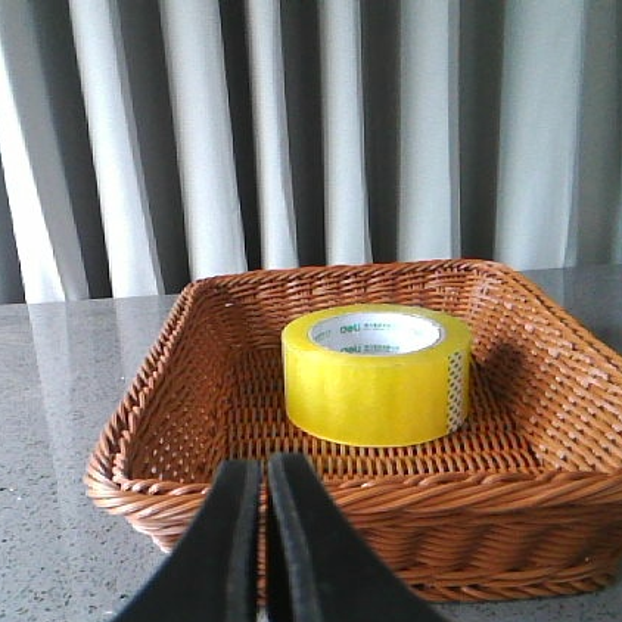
The Euclidean distance from the brown basket near (x=574, y=453) to the tape near (x=376, y=375) measures 10.2cm.
The tape is roughly 10.4cm across.
The camera sees the brown basket at a depth of 35.0cm.
From the lens, the tape is about 38.5cm away.
